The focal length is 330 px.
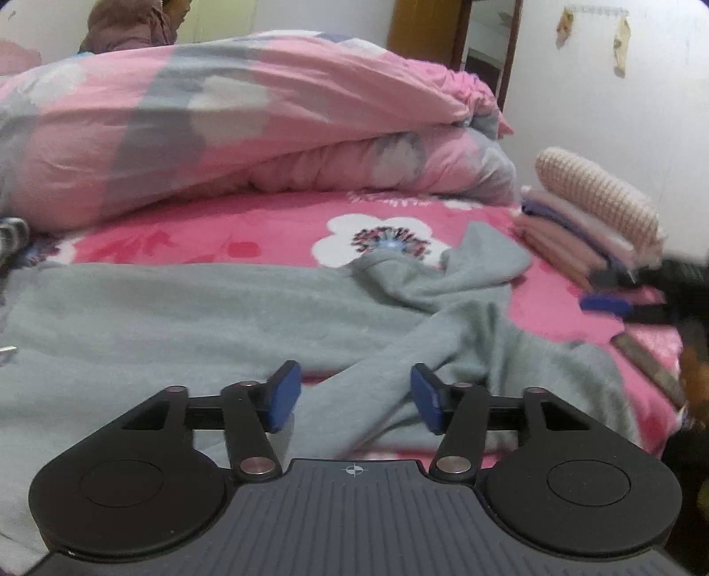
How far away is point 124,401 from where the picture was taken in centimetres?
17.2

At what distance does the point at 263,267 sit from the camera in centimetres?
38.1

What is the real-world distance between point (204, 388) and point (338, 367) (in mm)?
106

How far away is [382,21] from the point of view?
1.932 metres

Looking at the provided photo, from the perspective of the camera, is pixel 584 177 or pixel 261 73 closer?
pixel 261 73

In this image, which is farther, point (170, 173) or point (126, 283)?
point (170, 173)

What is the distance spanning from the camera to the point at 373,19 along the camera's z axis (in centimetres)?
190.8

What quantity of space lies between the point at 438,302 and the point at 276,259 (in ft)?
0.713

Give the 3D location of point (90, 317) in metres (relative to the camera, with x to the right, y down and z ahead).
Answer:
(-0.243, 0.023, 0.232)

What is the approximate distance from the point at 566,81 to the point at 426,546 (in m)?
2.095

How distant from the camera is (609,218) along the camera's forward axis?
447 mm

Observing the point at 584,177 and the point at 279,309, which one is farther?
the point at 584,177

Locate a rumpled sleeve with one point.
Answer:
(483,261)

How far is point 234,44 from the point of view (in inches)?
15.18

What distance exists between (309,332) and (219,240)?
0.820 feet

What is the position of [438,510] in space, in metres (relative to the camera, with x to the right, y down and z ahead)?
(0.015, 0.039, 0.049)

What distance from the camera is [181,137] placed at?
0.398 meters

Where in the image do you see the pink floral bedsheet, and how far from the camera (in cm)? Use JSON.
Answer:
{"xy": [248, 235], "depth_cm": 47.2}

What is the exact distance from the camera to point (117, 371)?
197 millimetres
